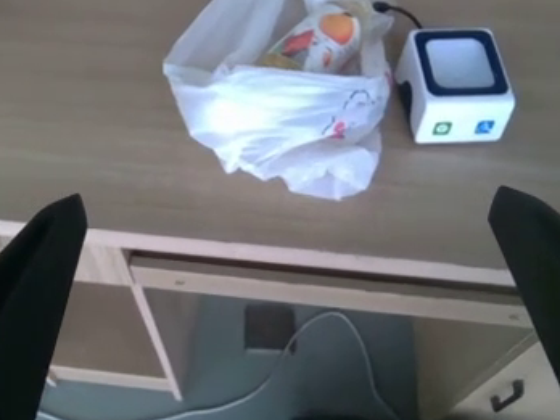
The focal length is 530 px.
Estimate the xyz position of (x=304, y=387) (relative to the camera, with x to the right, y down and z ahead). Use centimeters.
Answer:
(5.2, 37.7, 111.5)

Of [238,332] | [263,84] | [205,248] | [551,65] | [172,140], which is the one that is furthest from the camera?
[238,332]

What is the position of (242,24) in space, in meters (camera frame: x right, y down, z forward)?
(-0.041, -0.198, 0.574)

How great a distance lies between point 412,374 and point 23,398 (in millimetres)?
1154

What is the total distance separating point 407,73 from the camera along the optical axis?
59.2cm

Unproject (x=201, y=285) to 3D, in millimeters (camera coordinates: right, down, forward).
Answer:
(-91, 89, 607)

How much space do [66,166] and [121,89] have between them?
0.123 m

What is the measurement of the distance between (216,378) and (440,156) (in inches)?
29.22

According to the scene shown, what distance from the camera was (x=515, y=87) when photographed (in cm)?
65.0

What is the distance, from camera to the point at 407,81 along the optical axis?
1.943 feet

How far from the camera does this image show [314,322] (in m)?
1.203

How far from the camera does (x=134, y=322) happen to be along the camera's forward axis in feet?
3.452

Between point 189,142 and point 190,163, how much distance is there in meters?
0.029

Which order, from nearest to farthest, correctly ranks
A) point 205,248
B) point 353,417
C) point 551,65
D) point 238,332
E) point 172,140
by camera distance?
point 205,248 < point 172,140 < point 551,65 < point 353,417 < point 238,332

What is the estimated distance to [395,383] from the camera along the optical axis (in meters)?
1.136

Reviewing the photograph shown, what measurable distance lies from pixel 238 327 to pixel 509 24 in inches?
31.12

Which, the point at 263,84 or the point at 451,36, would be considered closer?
the point at 263,84

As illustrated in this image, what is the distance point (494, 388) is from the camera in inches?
32.11

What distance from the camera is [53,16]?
671mm

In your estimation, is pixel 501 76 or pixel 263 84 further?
pixel 501 76

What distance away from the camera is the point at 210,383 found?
1104 millimetres

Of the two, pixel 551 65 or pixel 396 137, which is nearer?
pixel 396 137

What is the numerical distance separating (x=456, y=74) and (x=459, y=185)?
4.52 inches
